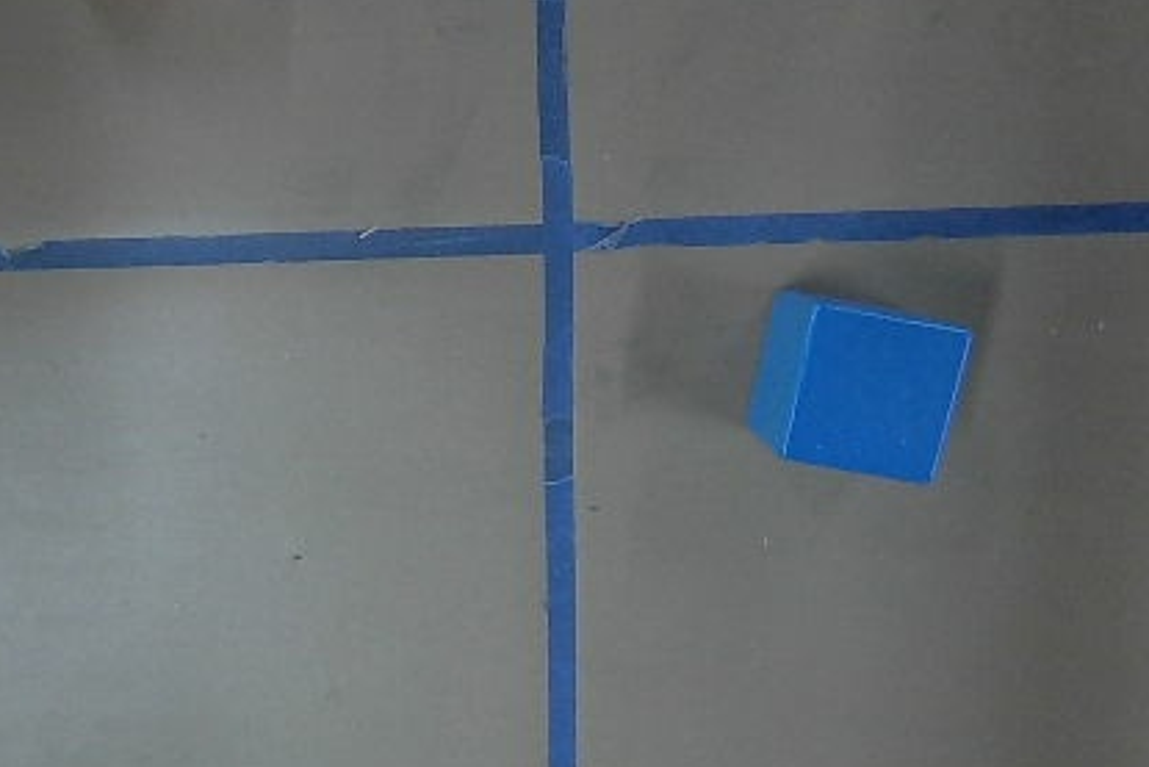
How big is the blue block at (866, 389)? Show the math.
Real size ≈ 6.0 cm
Opposite edges: (762, 366), (954, 410)
Size in the image = √((954 - 762)² + (410 - 366)²) = 197 px
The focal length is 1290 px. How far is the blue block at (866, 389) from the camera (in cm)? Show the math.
Distance = focal length × real size / size in the image = 1290 × 6.0 / 197 = 39.3 cm
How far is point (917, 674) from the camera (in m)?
0.46
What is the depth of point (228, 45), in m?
0.42
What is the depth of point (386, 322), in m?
0.44
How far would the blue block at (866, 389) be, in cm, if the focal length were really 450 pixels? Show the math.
Distance = focal length × real size / size in the image = 450 × 6.0 / 197 = 13.7 cm
